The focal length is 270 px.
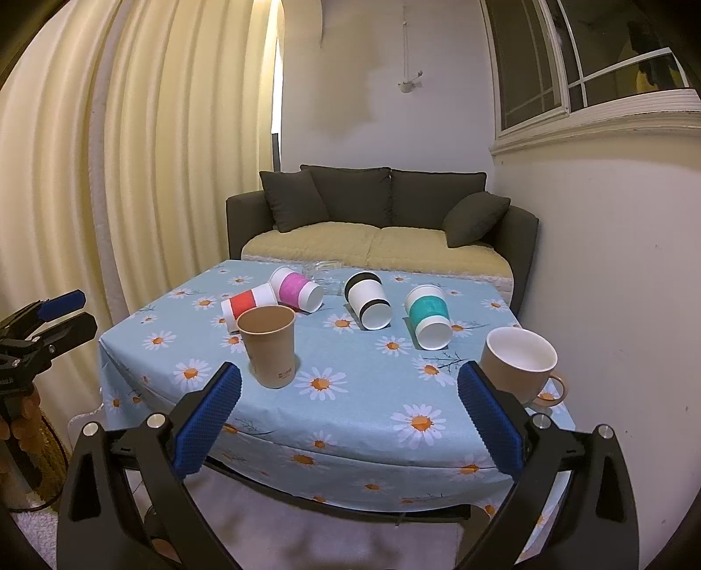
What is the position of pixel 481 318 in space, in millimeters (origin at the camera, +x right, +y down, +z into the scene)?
(265, 54, 482)

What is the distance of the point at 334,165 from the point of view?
63.57 inches

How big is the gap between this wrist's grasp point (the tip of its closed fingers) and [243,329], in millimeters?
213

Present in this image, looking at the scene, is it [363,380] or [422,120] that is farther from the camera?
[422,120]

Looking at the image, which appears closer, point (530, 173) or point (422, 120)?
point (530, 173)

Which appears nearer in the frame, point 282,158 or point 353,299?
point 353,299

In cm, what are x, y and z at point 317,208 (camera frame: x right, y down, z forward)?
(-15.9, -44.7, 140.3)

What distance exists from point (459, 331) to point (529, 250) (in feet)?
2.309

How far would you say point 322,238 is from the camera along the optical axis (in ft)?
3.829

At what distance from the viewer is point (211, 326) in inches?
17.58

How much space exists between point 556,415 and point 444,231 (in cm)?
115.2

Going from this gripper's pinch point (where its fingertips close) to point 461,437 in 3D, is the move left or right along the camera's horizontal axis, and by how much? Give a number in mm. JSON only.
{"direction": "right", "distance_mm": 123}

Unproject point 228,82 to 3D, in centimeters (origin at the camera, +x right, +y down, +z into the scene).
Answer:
(-67.4, -118.6, 107.3)

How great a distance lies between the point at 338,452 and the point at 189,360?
0.842ft

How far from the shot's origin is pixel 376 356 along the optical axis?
383mm

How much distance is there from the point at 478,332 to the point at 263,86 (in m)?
1.975

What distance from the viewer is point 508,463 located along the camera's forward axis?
0.190 feet

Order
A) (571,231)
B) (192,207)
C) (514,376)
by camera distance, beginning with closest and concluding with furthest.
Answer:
(514,376) → (571,231) → (192,207)

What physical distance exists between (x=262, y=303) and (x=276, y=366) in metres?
0.150

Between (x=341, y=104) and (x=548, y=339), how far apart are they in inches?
67.39

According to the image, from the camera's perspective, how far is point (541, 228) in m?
0.823

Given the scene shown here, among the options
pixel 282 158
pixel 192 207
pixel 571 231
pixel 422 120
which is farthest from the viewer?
pixel 282 158

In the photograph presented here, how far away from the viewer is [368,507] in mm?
342

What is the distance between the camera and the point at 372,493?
0.306 metres

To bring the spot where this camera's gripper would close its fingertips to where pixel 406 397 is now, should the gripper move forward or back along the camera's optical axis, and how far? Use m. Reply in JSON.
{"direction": "forward", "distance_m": 0.174}

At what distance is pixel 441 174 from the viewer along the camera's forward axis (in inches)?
52.79

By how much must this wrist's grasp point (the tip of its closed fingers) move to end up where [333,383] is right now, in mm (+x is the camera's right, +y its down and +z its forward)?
(-19, 81, 199)
